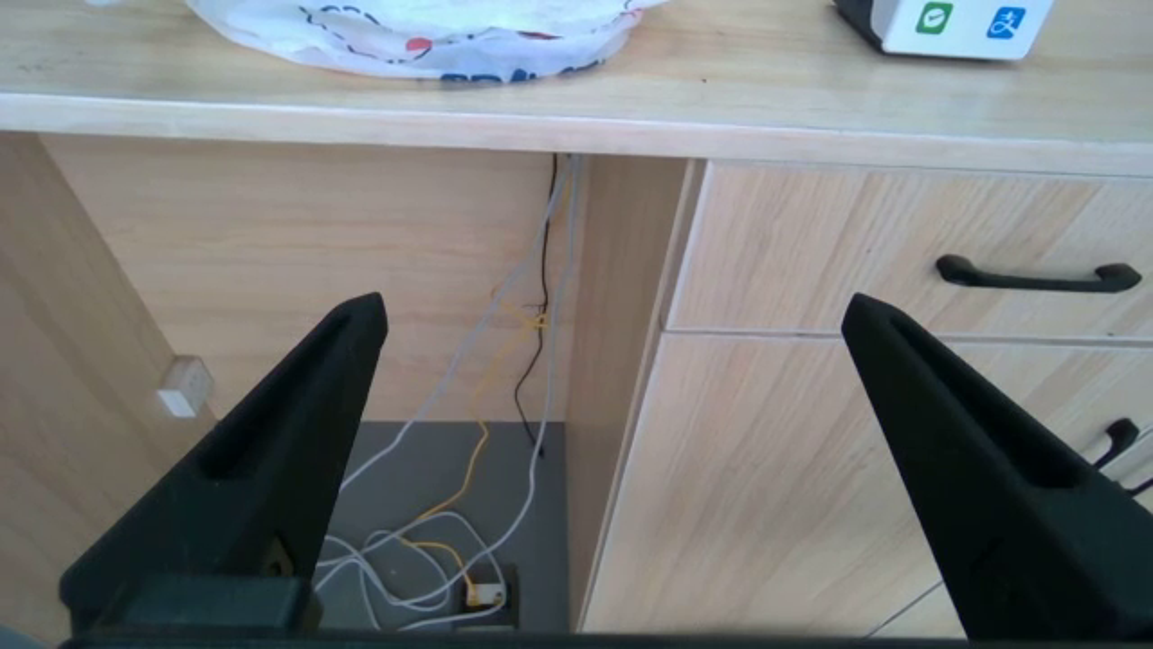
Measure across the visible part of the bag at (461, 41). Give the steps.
Physical size ≈ 20.6 cm
Edge pixels: (233, 41), (626, 41)
Size in the image = 626 - 233 = 393 px
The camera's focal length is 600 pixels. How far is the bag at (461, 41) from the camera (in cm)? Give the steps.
Depth = focal length * physical size / size in the image = 600 * 20.6 / 393 = 31.5 cm
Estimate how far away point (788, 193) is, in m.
0.328
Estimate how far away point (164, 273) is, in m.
0.948
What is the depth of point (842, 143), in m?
0.307
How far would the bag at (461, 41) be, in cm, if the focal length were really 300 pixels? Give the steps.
Depth = focal length * physical size / size in the image = 300 * 20.6 / 393 = 15.7 cm
